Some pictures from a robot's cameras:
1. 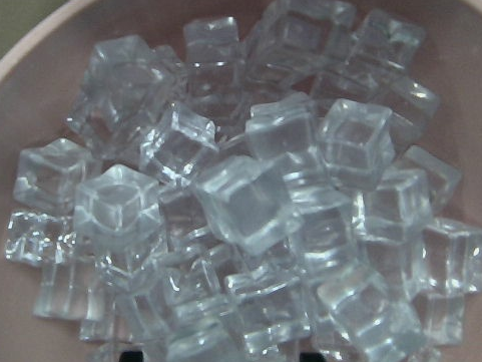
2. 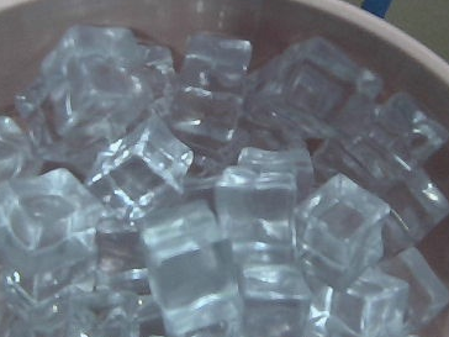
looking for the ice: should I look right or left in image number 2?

Right

